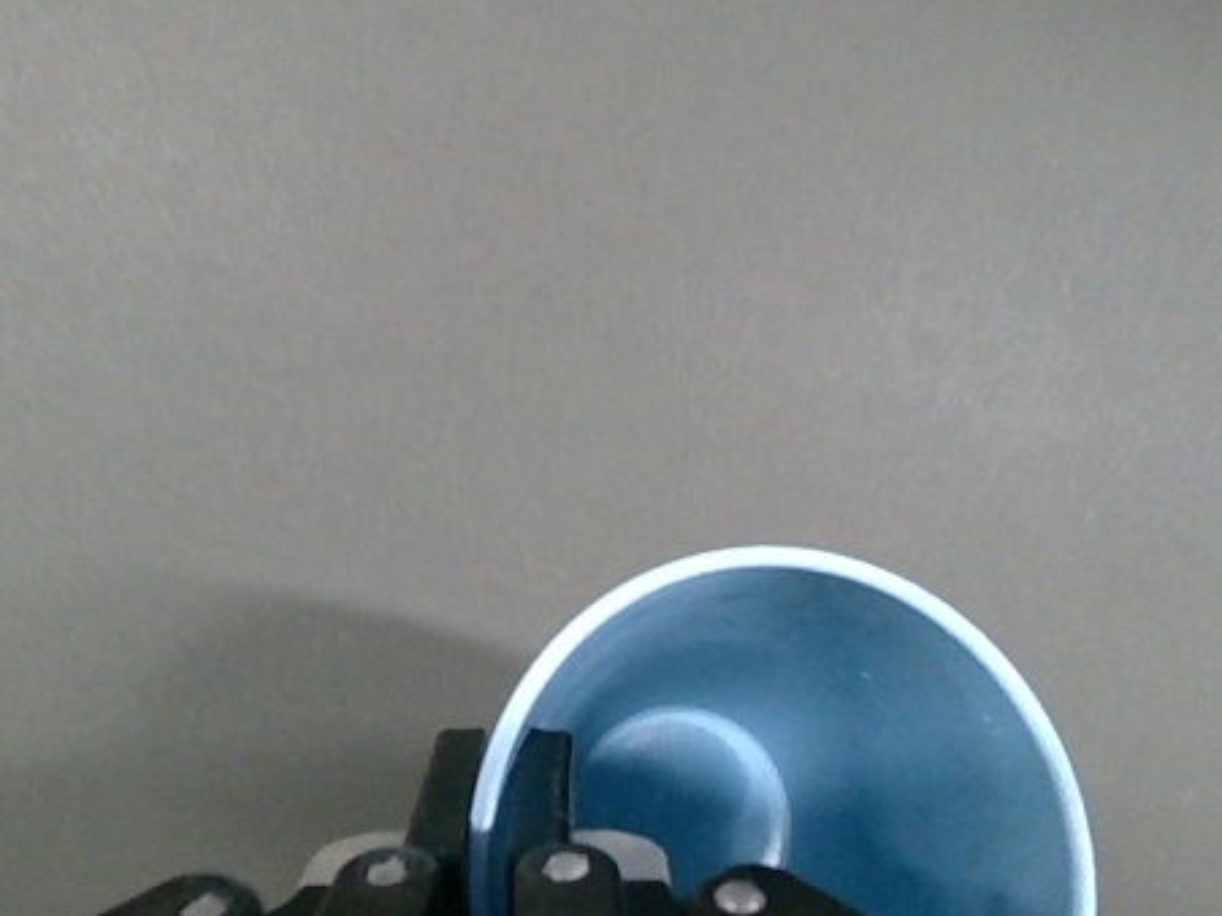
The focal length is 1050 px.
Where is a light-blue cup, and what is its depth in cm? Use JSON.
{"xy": [784, 708], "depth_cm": 19.6}
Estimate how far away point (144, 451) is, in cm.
24.0
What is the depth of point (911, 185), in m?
0.280
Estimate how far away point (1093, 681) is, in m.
0.288
